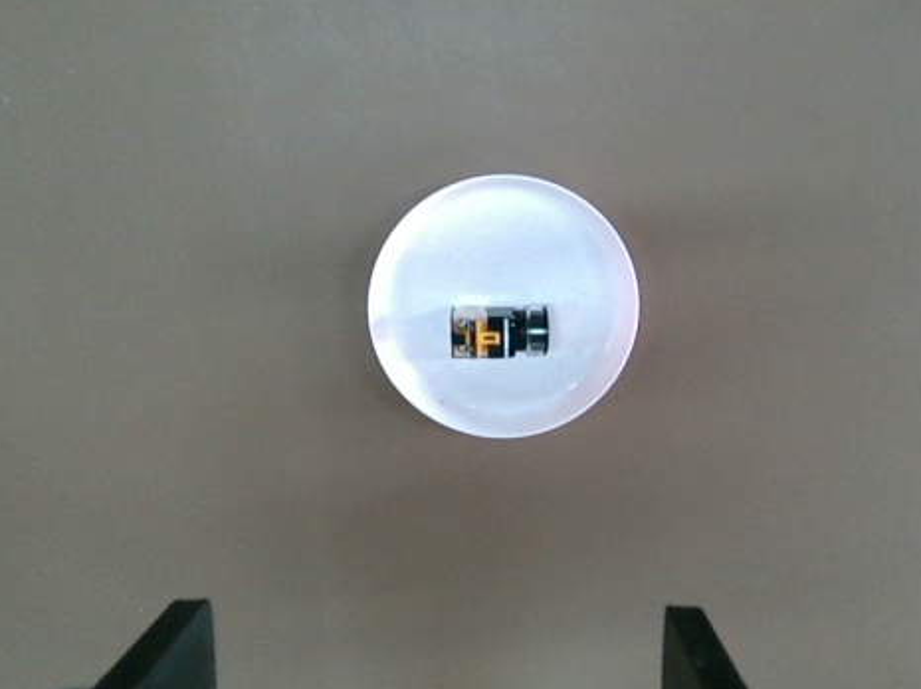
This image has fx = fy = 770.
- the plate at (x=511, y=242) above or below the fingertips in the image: above
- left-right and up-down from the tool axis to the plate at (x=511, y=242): 2.5 centimetres right, 8.8 centimetres up
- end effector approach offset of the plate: 37.4 centimetres
